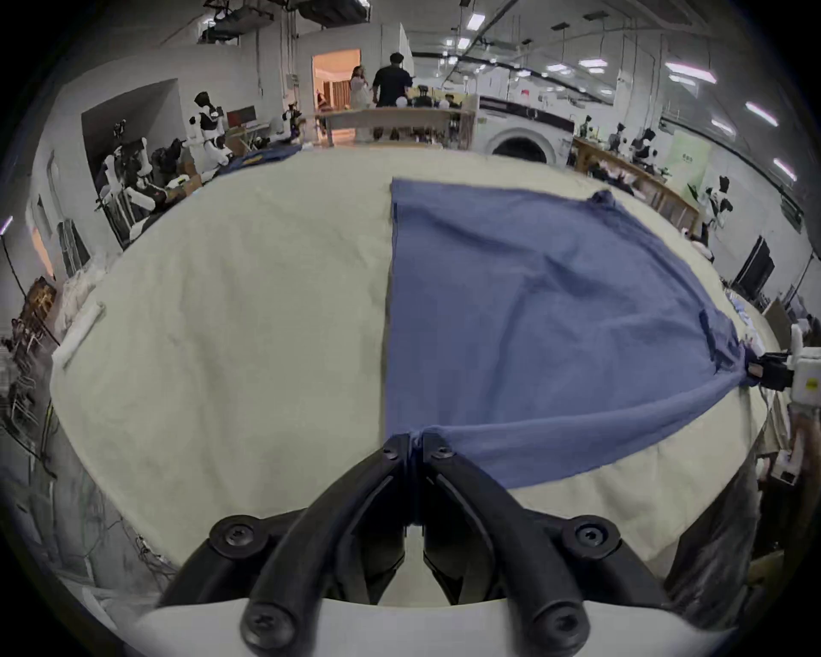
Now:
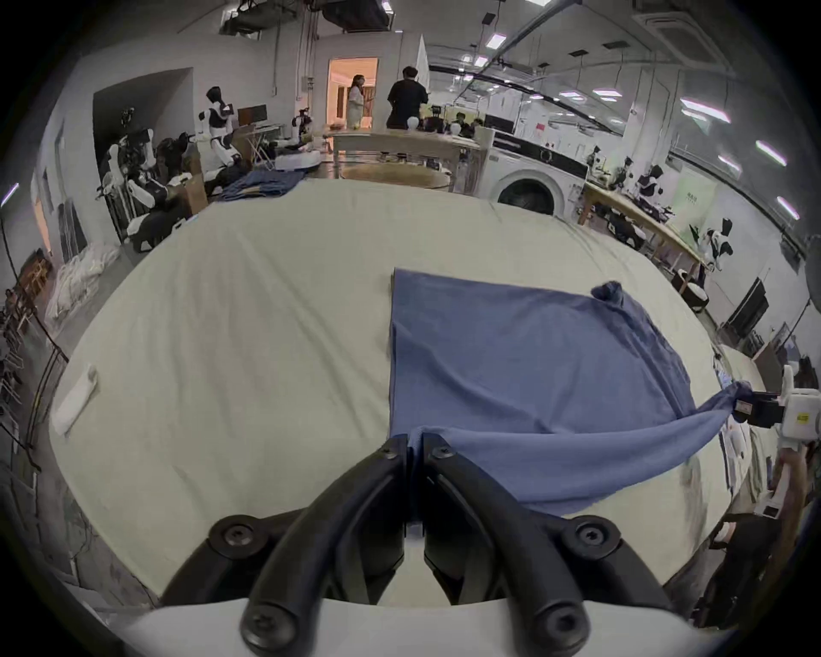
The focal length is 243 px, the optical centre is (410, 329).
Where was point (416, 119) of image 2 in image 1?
[404, 99]
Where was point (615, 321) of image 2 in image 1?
[611, 218]
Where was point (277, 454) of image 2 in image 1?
[274, 297]
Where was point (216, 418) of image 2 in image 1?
[217, 287]
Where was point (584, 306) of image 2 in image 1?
[578, 206]
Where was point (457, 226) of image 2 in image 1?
[449, 162]
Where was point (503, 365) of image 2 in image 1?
[502, 229]
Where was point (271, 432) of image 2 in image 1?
[271, 282]
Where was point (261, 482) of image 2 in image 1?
[252, 325]
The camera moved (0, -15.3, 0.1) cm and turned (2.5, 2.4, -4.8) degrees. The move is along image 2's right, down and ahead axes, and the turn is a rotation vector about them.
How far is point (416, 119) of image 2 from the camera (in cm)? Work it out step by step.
Same point in image 1: (404, 99)
Lens distortion: too large to triangulate
Depth by eye ≈ 184.2 cm
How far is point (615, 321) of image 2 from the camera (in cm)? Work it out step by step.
Same point in image 1: (611, 218)
Lens distortion: too large to triangulate
Depth by eye ≈ 36.7 cm
